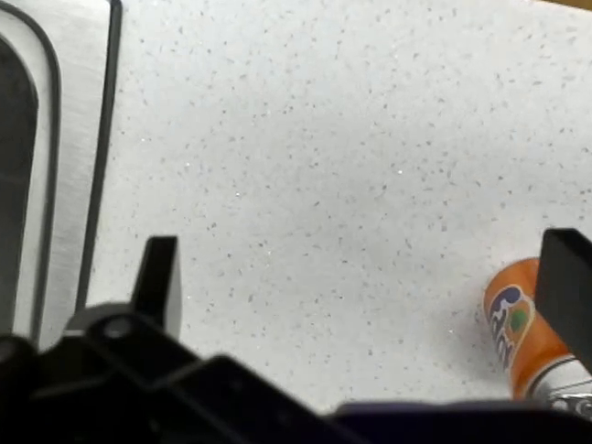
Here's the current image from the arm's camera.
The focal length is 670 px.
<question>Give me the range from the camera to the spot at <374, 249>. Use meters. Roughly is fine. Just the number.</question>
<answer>0.41</answer>
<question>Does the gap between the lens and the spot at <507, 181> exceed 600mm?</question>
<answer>no</answer>
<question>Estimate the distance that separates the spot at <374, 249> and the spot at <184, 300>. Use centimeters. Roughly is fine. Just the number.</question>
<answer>13</answer>
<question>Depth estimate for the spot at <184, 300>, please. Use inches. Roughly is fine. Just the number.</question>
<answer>17</answer>
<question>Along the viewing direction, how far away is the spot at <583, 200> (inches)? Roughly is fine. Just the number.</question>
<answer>15</answer>
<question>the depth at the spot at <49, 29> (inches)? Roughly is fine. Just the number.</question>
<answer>15</answer>
